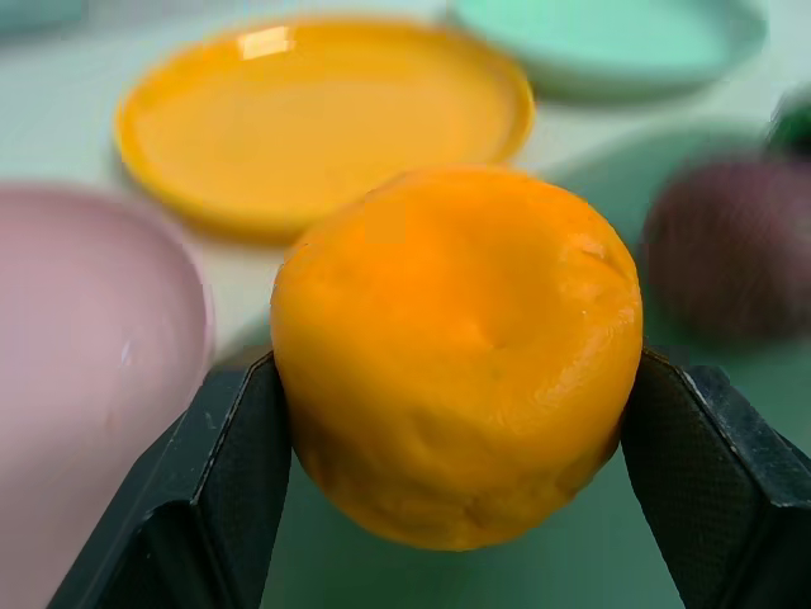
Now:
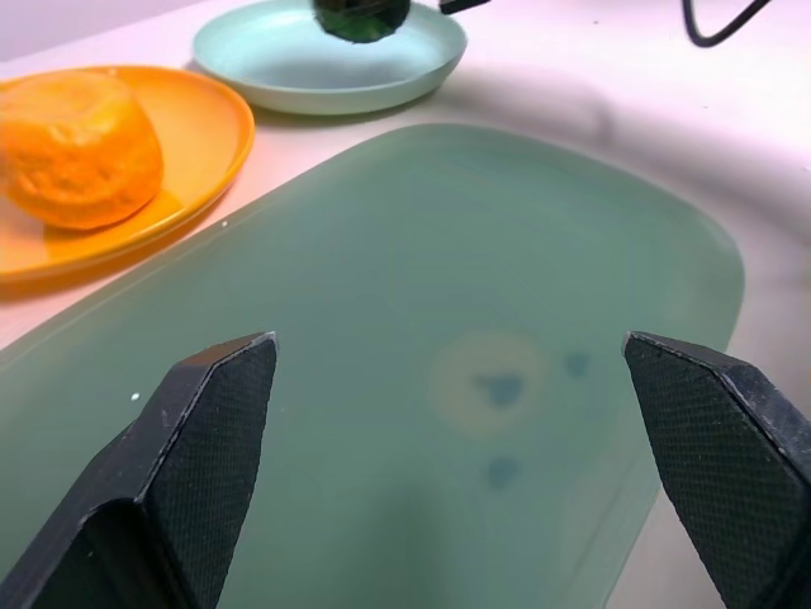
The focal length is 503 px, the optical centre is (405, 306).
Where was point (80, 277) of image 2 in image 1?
hidden
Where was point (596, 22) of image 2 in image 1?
out of view
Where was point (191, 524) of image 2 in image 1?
on the gripper
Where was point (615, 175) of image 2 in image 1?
out of view
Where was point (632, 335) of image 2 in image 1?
on the gripper
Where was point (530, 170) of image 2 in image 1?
out of view
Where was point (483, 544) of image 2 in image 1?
out of view
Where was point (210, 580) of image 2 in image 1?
on the gripper
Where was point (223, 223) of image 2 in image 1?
hidden
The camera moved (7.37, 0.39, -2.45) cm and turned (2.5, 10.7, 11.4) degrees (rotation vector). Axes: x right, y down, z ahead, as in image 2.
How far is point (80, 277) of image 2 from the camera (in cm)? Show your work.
In image 1: hidden, so can't triangulate
Depth by eye ≈ 22.2 cm
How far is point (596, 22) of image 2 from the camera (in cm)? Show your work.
In image 1: out of view, so can't triangulate
Depth by eye ≈ 44.5 cm
